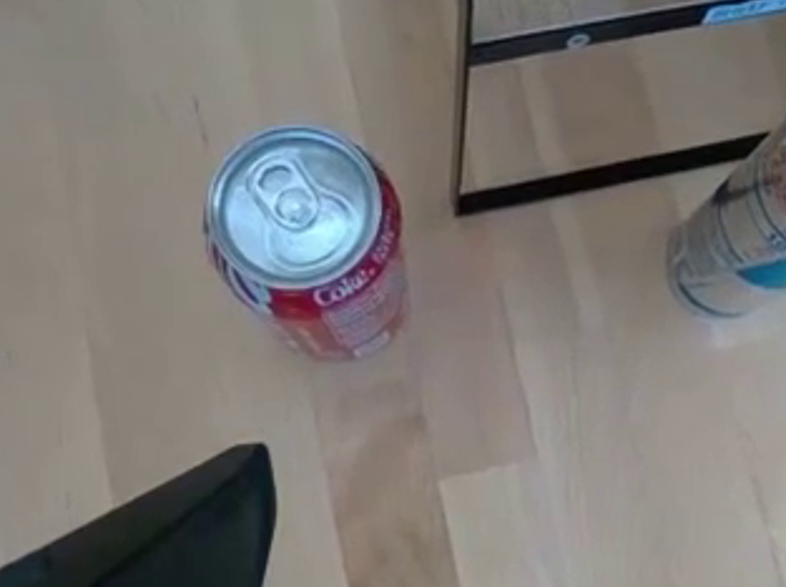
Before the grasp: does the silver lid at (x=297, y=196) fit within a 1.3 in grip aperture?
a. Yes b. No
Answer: b.
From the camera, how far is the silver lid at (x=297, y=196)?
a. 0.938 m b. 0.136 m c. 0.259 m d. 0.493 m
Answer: c.
